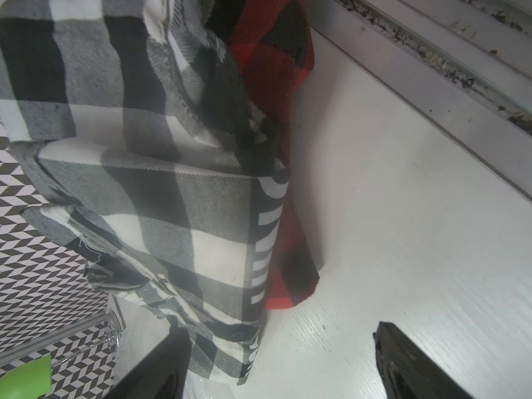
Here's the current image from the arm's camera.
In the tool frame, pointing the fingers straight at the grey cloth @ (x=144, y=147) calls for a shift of 0.067 metres to the left and 0.058 metres up.
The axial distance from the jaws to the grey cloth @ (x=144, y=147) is 0.061 metres.
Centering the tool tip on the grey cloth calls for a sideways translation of 0.067 metres to the left.
